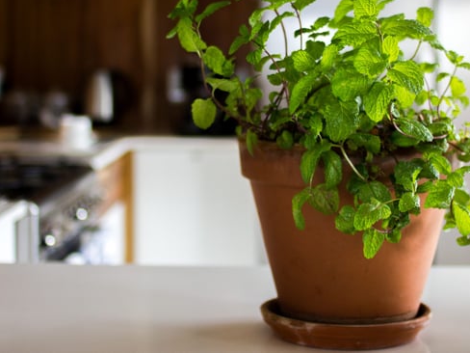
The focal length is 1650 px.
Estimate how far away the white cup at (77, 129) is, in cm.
427.4
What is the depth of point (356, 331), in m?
1.46
